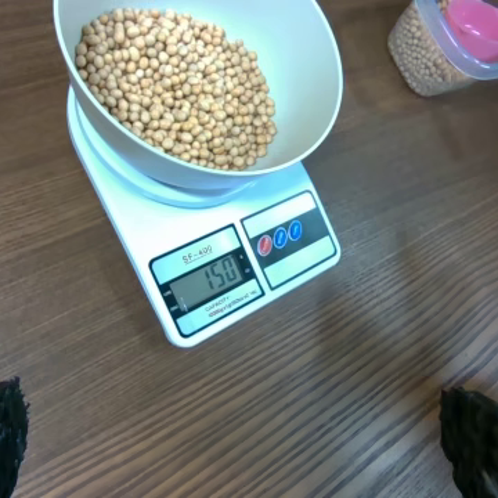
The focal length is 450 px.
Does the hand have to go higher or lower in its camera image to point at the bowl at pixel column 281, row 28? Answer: Up
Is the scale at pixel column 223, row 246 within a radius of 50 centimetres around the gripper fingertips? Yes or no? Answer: Yes
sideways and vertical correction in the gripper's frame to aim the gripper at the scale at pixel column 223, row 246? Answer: Left: 1.4 centimetres, then down: 6.1 centimetres
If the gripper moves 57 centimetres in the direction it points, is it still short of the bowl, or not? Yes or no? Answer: No
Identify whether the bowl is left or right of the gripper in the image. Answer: Right
